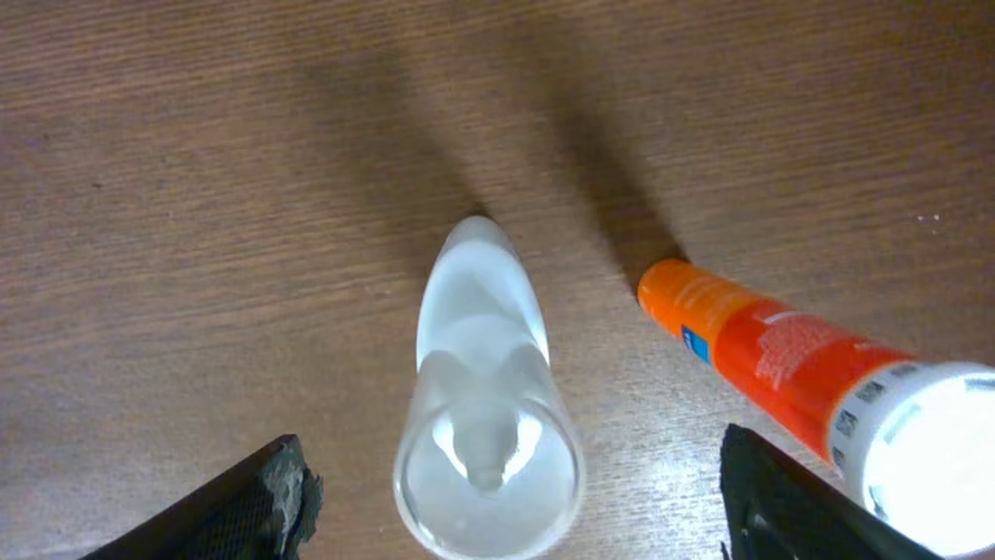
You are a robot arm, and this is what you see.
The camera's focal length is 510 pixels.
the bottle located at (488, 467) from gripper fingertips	15mm
